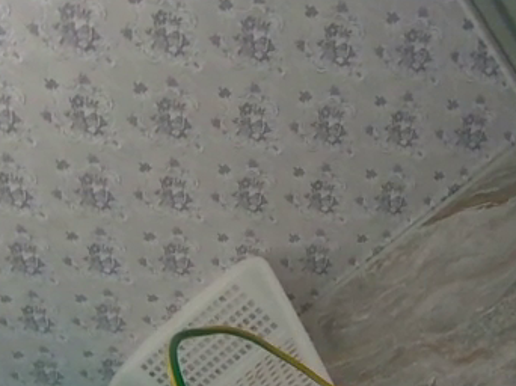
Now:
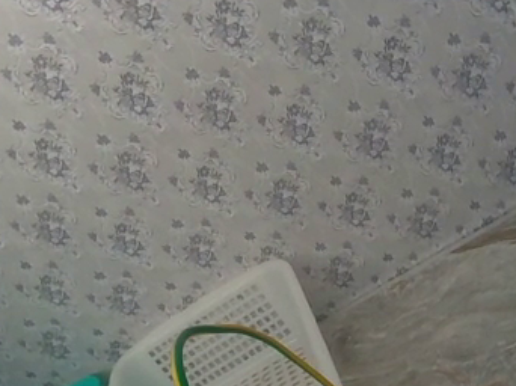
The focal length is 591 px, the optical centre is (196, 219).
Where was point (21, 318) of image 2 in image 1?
[10, 351]
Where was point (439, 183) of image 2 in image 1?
[401, 159]
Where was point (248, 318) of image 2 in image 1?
[233, 318]
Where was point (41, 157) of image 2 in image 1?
[3, 191]
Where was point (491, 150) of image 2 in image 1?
[446, 119]
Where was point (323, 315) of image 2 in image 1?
[308, 304]
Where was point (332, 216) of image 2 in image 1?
[301, 206]
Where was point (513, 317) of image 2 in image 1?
[488, 282]
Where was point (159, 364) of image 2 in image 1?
[153, 376]
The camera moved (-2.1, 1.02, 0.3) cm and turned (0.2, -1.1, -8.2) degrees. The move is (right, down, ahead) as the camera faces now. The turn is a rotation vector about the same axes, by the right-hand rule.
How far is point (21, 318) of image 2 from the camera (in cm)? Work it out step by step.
Match in image 1: (10, 351)
Lens distortion: small
With the camera's turn undone = (10, 351) rotated by (-0.2, 1.1, 8.2) degrees = (5, 325)
Disparity in x = 5 - 21 = -16 px
Pixels from centre = 5 - 196 = -191 px
Depth = (focal length × move right - pixels from centre × move ahead) / disparity = (591 × (-2.1) - (-191) × 0.3) / (-16) = (-1241.1 - (-57.3)) / (-16) = -1183.8 / (-16) = 74.0 cm
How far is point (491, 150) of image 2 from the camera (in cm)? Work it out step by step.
Match in image 1: (446, 119)
Lens distortion: small
With the camera's turn undone = (446, 119) rotated by (-0.2, 1.1, 8.2) degrees = (471, 158)
Disparity in x = 471 - 491 = -20 px
Pixels from centre = 471 - 196 = 275 px
Depth = (focal length × move right - pixels from centre × move ahead) / disparity = (591 × (-2.1) - 275 × 0.3) / (-20) = (-1241.1 - 82.5) / (-20) = -1323.6 / (-20) = 66.2 cm
